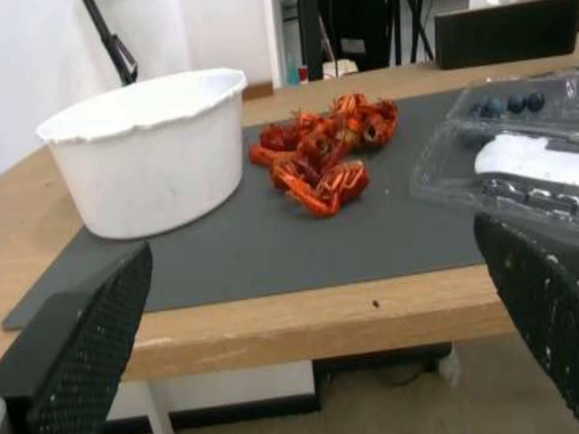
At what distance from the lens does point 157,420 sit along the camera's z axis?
110.5 cm

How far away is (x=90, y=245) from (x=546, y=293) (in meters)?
0.400

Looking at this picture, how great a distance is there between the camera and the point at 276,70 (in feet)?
2.829

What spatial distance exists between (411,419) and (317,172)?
0.912 m

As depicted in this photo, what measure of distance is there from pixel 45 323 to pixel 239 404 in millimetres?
1189

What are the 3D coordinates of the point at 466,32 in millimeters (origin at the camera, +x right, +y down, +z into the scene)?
(332, -260, 725)

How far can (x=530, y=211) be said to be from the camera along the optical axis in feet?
1.004

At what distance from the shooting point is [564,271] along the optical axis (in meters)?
0.084

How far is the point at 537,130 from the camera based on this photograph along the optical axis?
1.190 ft

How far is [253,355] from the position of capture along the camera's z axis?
0.261 meters

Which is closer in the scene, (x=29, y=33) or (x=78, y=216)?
(x=78, y=216)

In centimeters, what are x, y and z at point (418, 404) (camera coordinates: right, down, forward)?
(38.2, 41.7, 115.7)

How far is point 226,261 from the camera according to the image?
1.079 feet

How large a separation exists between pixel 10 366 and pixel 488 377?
1.349 meters

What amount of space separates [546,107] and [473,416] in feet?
2.876

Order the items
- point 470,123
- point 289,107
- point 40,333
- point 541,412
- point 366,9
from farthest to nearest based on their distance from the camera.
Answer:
point 366,9, point 541,412, point 289,107, point 470,123, point 40,333

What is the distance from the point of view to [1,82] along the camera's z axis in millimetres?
841

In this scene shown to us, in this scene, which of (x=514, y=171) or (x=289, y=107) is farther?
(x=289, y=107)

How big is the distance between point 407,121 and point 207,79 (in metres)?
0.276

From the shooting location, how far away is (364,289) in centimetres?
27.4

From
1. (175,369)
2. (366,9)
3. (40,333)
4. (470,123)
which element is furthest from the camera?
(366,9)

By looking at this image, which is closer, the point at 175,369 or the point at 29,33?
the point at 175,369

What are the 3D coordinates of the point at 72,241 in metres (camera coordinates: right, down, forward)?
(-0.230, 0.020, 0.402)
